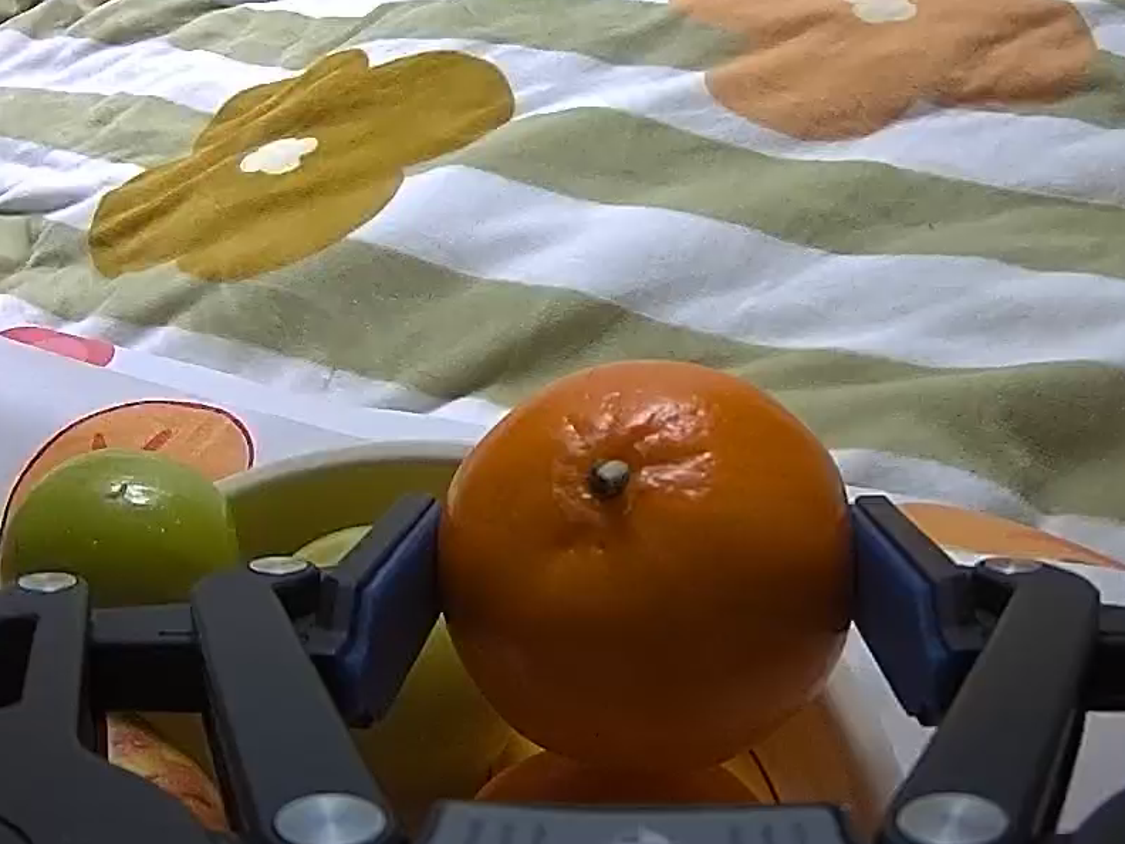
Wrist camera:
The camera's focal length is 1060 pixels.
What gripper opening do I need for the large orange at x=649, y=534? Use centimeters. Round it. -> About 5 centimeters, judging by the image.
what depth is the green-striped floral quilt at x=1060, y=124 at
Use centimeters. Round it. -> Depth: 58 centimeters.
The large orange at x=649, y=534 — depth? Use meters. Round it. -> 0.11 meters from the camera.
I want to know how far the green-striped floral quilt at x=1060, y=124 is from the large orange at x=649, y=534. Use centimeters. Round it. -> That's roughly 54 centimeters.
